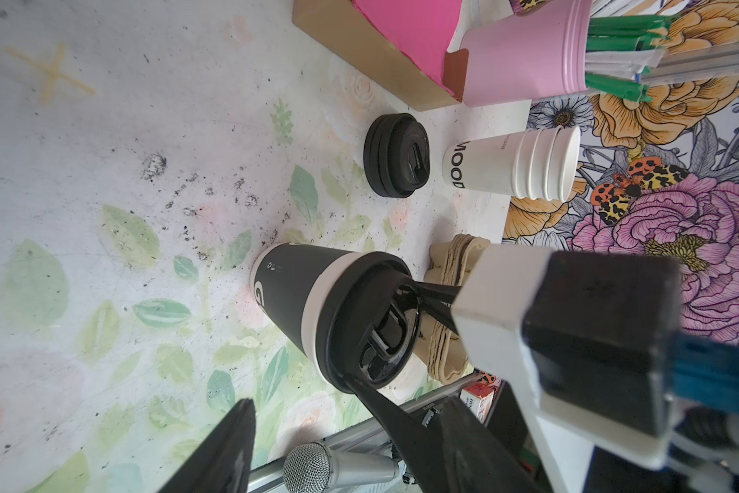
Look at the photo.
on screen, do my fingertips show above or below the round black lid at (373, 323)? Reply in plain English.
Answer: The fingertips appear below the round black lid at (373, 323) in the photo.
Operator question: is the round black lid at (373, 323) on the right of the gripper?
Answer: Yes.
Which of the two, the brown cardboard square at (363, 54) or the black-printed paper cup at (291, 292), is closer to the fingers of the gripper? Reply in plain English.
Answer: The black-printed paper cup, it's closer.
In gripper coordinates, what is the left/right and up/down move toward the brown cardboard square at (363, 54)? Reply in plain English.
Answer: You'd move 0.4 inches right and 4.7 inches up.
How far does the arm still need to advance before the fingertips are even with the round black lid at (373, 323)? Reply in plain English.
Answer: Around 2.7 inches forward.
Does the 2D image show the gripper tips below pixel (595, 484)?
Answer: No.
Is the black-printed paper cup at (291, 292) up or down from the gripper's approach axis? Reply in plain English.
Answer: Move down.
